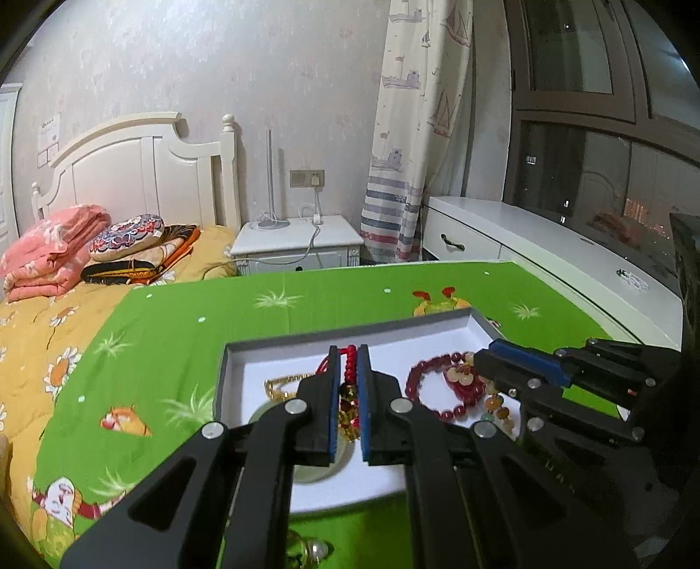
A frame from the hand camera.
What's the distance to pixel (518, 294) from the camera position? 41.2 cm.
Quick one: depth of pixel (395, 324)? 29.3 cm.
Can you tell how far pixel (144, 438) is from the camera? 16.4 cm.
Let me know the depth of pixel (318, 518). 13.6 cm.
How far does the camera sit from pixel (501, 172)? 94.4 cm.
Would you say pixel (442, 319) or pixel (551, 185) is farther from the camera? Pixel (551, 185).
